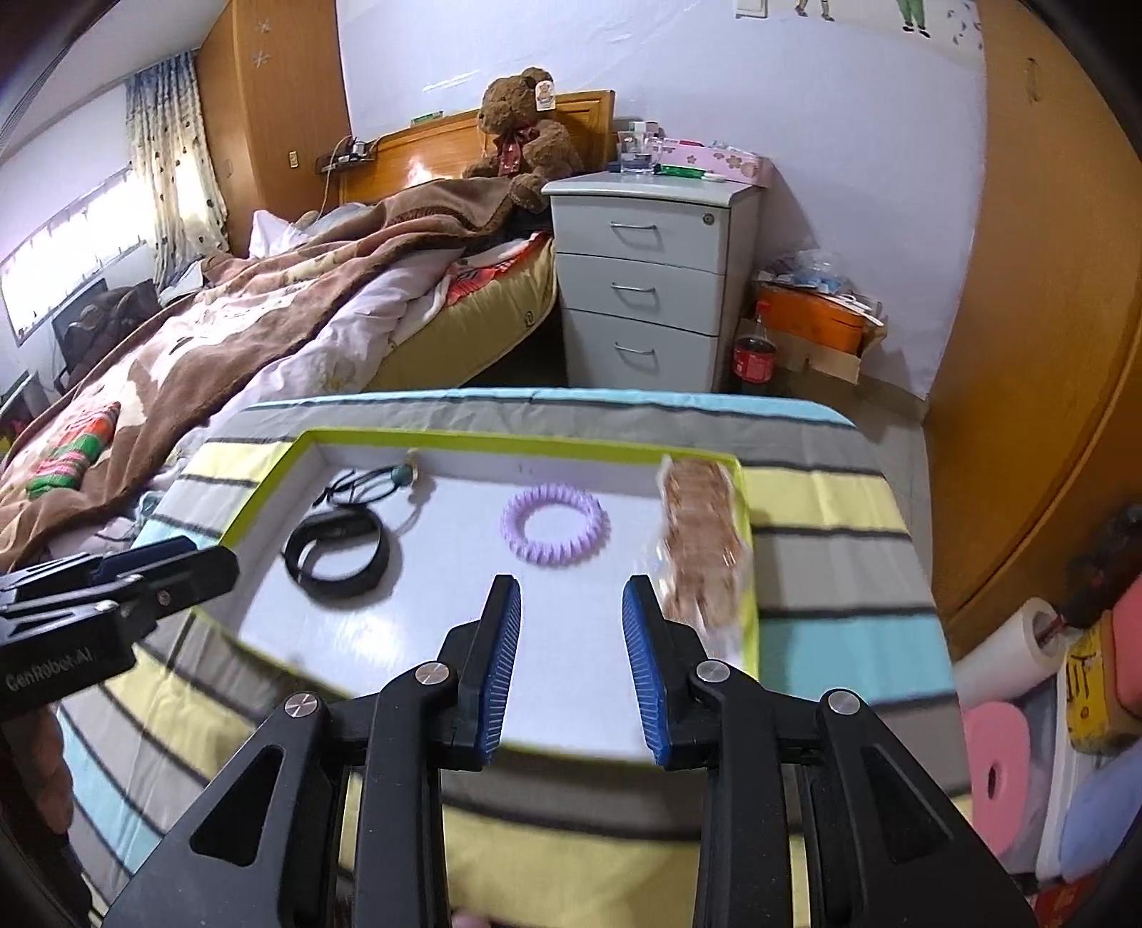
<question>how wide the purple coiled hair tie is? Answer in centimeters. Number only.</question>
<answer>5.4</answer>
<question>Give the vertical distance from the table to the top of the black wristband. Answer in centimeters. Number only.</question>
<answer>2.0</answer>
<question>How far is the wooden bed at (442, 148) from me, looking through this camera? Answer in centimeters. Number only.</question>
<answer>125.6</answer>
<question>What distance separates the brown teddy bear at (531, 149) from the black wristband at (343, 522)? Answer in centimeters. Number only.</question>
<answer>101.2</answer>
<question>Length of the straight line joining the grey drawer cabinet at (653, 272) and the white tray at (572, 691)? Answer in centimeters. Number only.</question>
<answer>84.5</answer>
